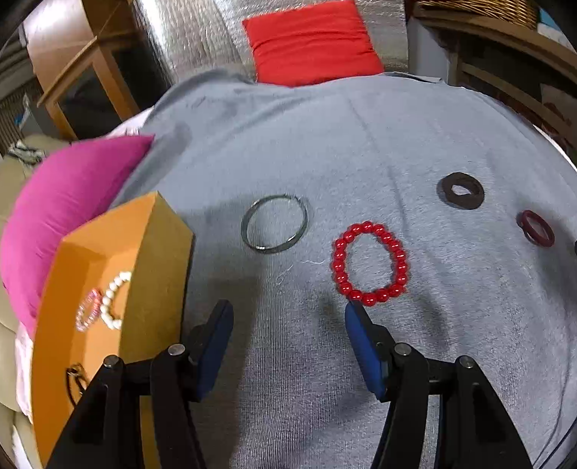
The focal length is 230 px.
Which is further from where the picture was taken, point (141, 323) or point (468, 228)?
point (468, 228)

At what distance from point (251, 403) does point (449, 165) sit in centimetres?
28.3

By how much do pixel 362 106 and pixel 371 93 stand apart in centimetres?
8.8

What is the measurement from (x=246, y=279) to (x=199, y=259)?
58 millimetres

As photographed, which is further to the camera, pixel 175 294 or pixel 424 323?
pixel 175 294

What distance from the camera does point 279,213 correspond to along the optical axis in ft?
0.70

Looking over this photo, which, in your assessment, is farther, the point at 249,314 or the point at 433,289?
the point at 249,314

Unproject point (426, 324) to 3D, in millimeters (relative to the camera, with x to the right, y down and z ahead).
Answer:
(87, 56, 119)

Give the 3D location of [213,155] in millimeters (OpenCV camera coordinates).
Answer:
(-114, -121, 327)

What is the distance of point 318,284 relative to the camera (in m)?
0.16

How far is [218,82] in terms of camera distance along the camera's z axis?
47.4 cm

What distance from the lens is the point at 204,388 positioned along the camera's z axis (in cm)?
6.3

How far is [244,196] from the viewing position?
0.24 meters

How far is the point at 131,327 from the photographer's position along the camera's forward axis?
0.11 meters

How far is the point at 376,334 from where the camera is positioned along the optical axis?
0.08 m

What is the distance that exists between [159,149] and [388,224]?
0.39 metres

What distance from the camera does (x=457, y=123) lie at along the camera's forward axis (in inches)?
10.17

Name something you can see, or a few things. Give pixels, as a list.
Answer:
- red round-bead bracelet [369, 263]
- white pearl bracelet [113, 299]
